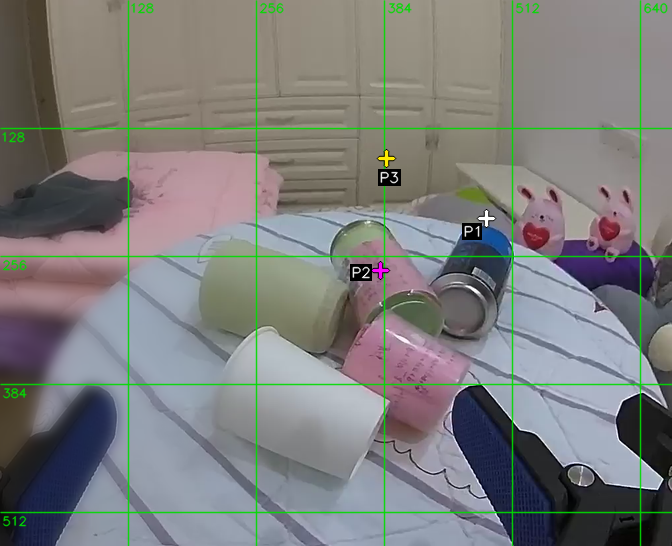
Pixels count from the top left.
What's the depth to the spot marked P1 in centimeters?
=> 127.0 centimeters
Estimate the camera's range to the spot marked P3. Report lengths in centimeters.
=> 205.9 centimeters
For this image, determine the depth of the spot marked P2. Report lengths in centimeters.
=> 32.1 centimeters
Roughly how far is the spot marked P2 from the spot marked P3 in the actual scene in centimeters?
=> 185.0 centimeters
